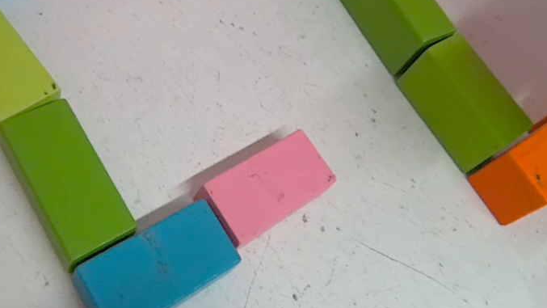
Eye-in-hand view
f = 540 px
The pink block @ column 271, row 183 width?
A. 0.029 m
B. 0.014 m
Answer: A
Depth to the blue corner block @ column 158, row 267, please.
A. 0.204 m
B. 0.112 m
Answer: A
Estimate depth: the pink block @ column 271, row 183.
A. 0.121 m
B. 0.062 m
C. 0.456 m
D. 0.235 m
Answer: D
